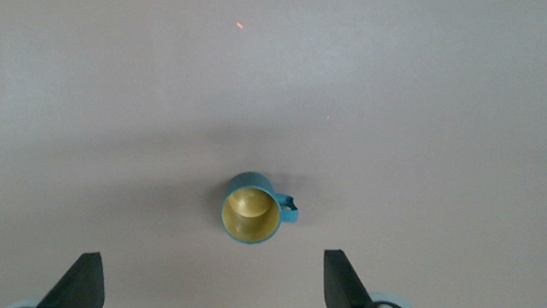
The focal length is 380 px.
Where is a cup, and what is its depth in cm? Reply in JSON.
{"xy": [254, 211], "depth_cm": 59.7}
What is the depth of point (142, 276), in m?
0.619
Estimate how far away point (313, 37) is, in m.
0.567
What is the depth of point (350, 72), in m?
0.570
